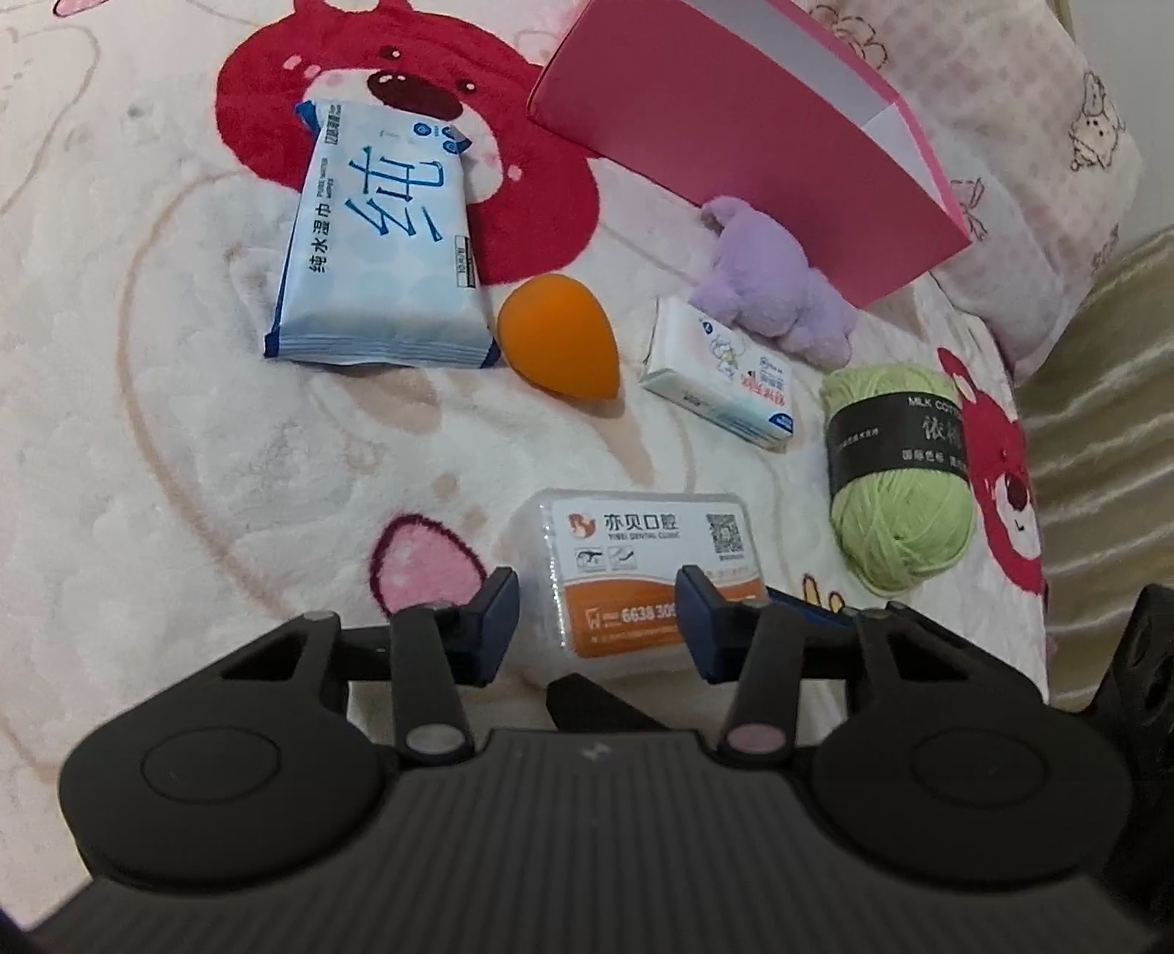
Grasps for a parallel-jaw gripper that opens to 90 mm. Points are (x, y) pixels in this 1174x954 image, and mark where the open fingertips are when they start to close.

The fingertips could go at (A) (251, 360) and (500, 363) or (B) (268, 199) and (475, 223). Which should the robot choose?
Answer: B

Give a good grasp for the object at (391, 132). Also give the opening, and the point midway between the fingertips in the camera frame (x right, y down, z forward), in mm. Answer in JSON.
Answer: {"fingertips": [[282, 182], [479, 268]], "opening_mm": 90, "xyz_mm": [-82, -89, 187]}

